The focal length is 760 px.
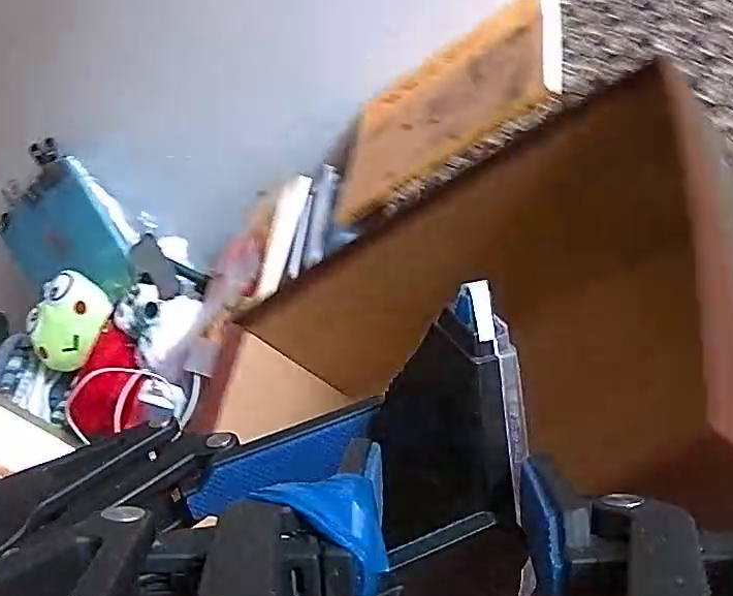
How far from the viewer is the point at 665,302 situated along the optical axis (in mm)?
367

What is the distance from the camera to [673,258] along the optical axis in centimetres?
37.8

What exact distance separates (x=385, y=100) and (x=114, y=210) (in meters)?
0.393

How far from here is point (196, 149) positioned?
3.006 ft

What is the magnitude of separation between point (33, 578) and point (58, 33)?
0.891 metres

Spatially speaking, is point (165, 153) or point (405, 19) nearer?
point (405, 19)

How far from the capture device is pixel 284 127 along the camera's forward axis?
86.8 centimetres

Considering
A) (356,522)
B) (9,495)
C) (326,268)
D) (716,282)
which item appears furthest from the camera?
(326,268)

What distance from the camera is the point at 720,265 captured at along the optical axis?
22.1cm

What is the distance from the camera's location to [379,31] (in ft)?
2.467

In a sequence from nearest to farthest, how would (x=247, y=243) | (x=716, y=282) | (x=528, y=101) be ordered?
1. (x=716, y=282)
2. (x=528, y=101)
3. (x=247, y=243)

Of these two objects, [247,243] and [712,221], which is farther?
[247,243]

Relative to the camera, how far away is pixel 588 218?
0.381 m

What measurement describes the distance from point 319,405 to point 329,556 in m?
0.421

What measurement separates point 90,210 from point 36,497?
2.713 feet

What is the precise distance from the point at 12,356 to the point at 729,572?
3.497 ft

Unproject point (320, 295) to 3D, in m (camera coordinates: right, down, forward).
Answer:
(-0.027, -0.001, 0.457)

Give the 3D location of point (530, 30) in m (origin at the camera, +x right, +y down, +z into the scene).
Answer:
(0.140, -0.235, 0.638)

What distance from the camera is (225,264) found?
85.6 centimetres

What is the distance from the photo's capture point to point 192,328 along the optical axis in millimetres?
845

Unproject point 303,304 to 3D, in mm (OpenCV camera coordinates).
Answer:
(-38, 4, 466)

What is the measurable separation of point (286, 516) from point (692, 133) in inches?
9.08

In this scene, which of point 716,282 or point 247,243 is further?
point 247,243
